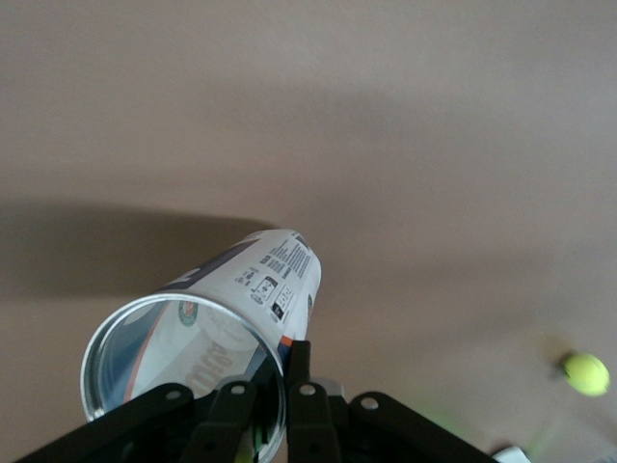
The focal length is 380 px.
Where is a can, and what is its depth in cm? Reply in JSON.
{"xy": [194, 318], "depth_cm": 20.8}
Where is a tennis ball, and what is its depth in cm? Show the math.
Position in the image: (588, 375)
Endpoints: (573, 387), (600, 361)
Size in the image = √((600 − 573)² + (387 − 361)²) = 37 px
Physical size ≈ 6.7 cm
Distance = focal length × physical size ÷ size in the image = 380 × 6.7 ÷ 37 = 68.8 cm
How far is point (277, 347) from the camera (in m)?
0.14
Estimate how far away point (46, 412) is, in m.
0.32
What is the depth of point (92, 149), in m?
0.26
